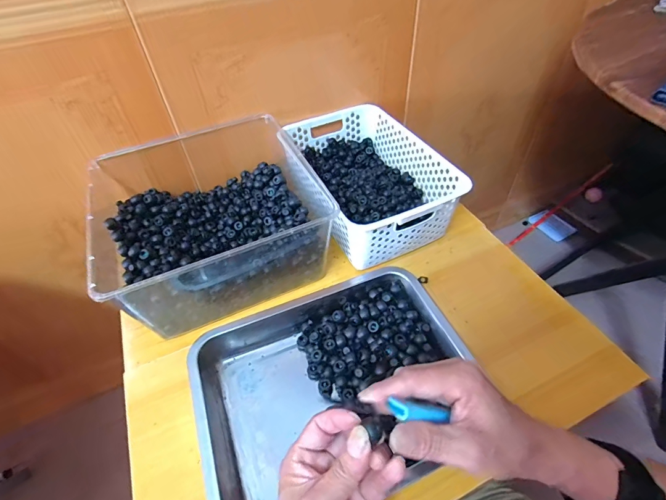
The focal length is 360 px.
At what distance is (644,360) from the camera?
1.03 metres

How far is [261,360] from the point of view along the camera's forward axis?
47.7 cm

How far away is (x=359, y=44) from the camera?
62.3cm

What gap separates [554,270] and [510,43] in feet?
2.68

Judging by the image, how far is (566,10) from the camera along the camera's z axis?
77.4 centimetres

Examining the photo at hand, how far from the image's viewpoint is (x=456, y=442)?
24.9 cm

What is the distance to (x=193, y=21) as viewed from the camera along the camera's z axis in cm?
50.0

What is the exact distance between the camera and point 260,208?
1.985ft

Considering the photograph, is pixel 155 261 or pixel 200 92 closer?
pixel 155 261

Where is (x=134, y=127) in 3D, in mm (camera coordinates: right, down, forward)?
(-305, -188, 554)

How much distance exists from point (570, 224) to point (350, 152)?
1.00 m

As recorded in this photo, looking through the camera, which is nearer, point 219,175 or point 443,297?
point 443,297

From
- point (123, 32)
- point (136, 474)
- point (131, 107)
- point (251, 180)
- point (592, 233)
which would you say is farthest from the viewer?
point (592, 233)

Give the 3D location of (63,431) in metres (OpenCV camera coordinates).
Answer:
(-0.671, 0.450, 0.895)

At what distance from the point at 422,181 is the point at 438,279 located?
18.3 cm

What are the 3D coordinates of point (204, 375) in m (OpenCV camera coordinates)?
(-0.154, 0.150, 0.432)

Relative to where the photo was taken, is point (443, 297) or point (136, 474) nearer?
point (136, 474)

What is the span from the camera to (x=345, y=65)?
64.4cm

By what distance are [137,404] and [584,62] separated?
786 mm

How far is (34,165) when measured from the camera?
543mm

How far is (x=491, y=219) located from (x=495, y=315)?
0.98 meters

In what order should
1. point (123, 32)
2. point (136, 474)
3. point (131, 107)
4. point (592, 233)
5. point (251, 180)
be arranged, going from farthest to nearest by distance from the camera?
point (592, 233), point (251, 180), point (131, 107), point (123, 32), point (136, 474)

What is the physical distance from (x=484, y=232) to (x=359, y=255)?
0.23m
